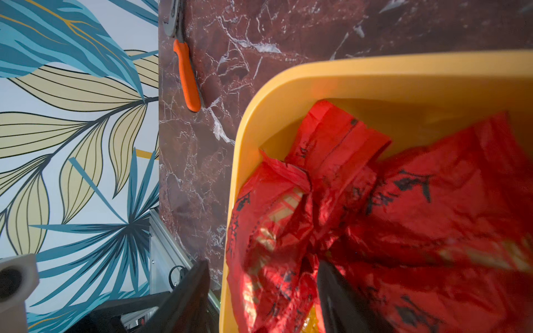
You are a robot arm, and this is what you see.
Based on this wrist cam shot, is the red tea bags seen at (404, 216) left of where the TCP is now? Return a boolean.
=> false
